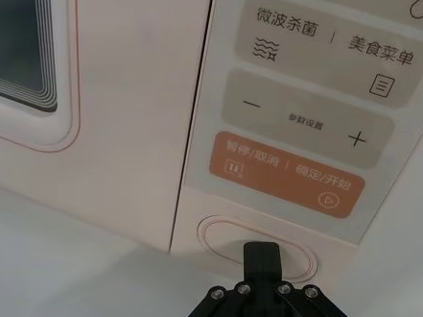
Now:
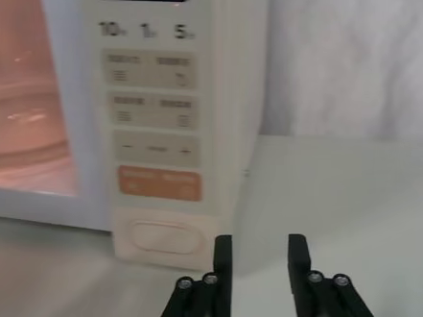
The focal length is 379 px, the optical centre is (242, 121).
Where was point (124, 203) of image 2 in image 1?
[210, 188]
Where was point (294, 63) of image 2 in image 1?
hidden
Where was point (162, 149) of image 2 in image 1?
[315, 124]
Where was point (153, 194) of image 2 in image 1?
[267, 189]
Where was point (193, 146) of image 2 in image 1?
[376, 134]
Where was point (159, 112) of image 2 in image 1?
[340, 59]
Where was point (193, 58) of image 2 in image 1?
out of view
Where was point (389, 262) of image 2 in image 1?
out of view
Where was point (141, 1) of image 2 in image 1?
out of view
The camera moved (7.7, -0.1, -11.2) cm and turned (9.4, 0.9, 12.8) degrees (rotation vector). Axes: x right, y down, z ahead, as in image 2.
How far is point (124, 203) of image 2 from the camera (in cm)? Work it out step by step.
Match in image 1: (210, 188)
Lens distortion: small
Without the rotation = (210, 188) rotated by (-9.4, -0.9, -12.8) degrees = (226, 261)
Disparity in x = 226 - 124 = 102 px
Pixels from centre = 226 - 242 = -16 px
Depth = (focal length × move right - pixels from centre × move ahead) / disparity = (379 × 7.7 - (-16) × (-11.2)) / 102 = (2918.3 - 179.2) / 102 = 2739.1 / 102 = 26.9 cm
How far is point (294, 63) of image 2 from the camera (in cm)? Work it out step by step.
Match in image 1: hidden, so can't triangulate
Depth ≈ 50.5 cm
